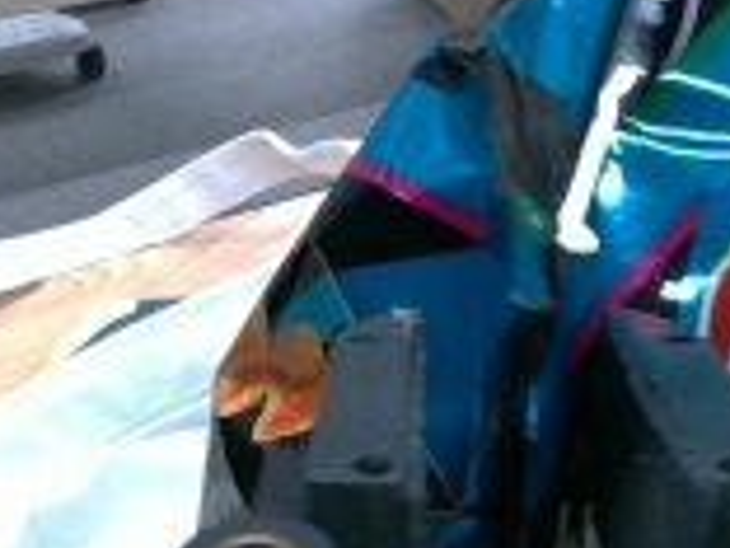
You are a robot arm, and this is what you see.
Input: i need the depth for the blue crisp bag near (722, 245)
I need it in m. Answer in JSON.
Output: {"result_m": 0.114}
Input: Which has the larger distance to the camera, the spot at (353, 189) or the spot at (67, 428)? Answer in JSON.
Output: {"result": "spot at (67, 428)"}
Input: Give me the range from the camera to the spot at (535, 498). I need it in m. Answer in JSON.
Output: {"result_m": 0.101}
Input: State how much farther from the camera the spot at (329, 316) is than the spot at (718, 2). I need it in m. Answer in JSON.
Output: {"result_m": 0.020}
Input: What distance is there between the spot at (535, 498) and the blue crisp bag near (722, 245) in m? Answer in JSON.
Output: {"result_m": 0.037}
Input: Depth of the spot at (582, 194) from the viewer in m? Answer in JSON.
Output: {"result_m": 0.109}
